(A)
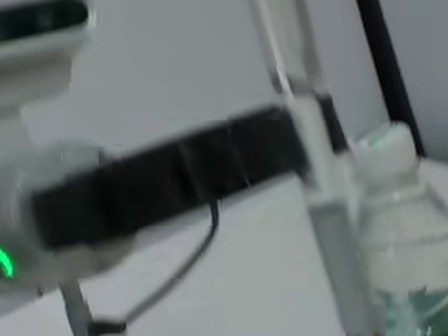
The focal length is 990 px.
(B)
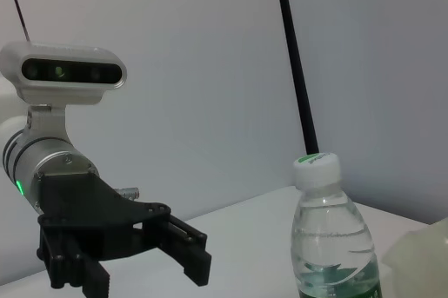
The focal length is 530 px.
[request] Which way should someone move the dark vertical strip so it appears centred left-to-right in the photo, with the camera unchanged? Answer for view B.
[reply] Left
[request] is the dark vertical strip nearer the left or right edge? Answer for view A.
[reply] Right
